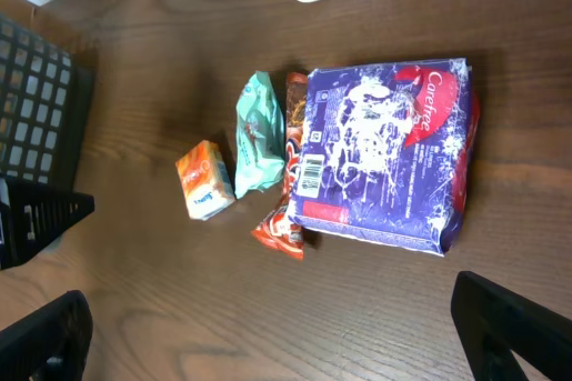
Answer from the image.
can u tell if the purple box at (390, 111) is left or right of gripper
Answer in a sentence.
With respect to the fingers, the purple box at (390, 111) is located on the right.
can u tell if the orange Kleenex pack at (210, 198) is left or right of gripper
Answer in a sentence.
With respect to the fingers, the orange Kleenex pack at (210, 198) is located on the left.
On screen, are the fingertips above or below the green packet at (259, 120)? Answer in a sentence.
In the image, the fingertips are below the green packet at (259, 120).
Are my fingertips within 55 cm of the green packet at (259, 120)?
Yes
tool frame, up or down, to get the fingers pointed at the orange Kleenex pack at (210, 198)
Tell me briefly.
Move the gripper down.
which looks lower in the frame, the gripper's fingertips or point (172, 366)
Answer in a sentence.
In the frame, point (172, 366) appears lower than the gripper's fingertips.
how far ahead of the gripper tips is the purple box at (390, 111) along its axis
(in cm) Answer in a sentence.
Depth-wise, along the approach, the purple box at (390, 111) lies in front of the fingers by 16.7 cm.
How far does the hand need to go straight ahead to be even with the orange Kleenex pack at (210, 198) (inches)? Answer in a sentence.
Only counting the approach direction, the orange Kleenex pack at (210, 198) is forward of the fingertip plane by 10.2 in.
